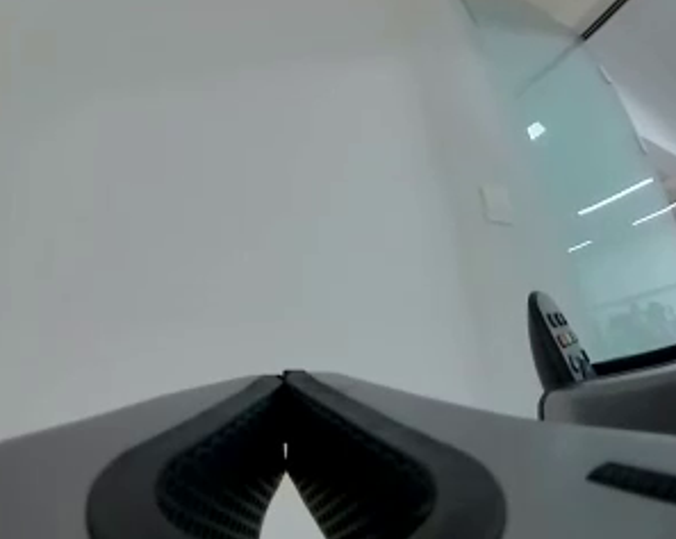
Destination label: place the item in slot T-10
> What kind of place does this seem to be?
an indoor room with a glass panel
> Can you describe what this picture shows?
A black gripper points toward a plain white wall, with a dark handheld device with buttons on the right and a glass panel reflecting lights behind it.
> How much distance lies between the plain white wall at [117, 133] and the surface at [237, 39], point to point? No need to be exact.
344 millimetres
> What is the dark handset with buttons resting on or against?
a grey rounded object
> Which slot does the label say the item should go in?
The label says it should go in slot T-10.
